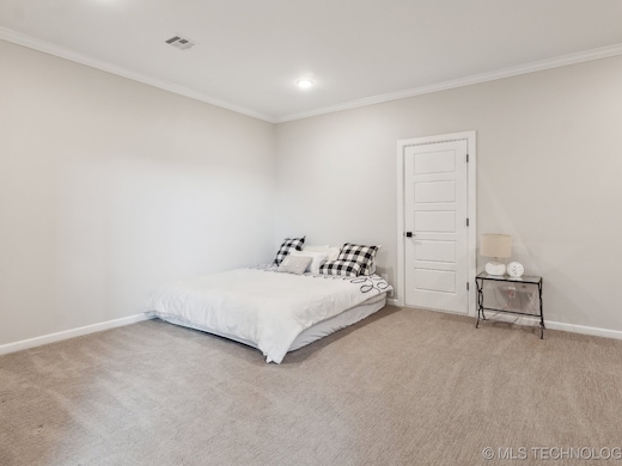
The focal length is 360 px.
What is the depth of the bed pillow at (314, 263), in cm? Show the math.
Edges: (300, 254), (327, 254)
Actual size ≈ 36.1 cm
Size in the image = 327 − 300 = 27 px
Depth = focal length × actual size ÷ size in the image = 360 × 36.1 ÷ 27 = 481.3 cm
